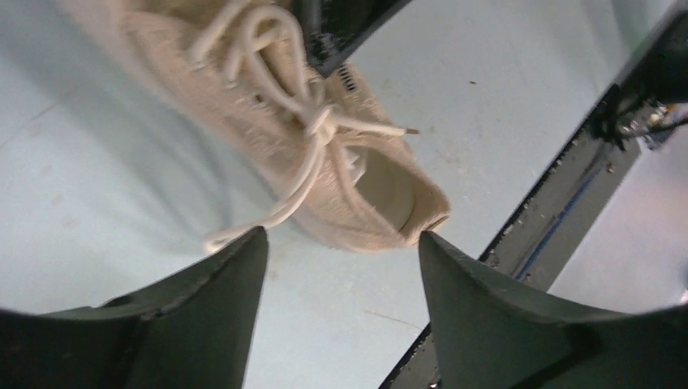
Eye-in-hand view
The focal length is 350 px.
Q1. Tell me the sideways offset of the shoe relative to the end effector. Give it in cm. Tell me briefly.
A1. About 5.5 centimeters left.

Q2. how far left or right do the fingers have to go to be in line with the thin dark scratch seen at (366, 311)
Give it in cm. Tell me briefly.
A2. Should be 1.9 centimeters right.

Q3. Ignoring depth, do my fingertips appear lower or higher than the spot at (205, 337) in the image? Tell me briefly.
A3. The fingertips are higher in the image.

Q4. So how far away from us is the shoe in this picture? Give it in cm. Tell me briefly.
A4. Roughly 15.0 centimeters.

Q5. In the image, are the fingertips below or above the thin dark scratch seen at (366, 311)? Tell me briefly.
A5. In the image, the fingertips are above the thin dark scratch seen at (366, 311).

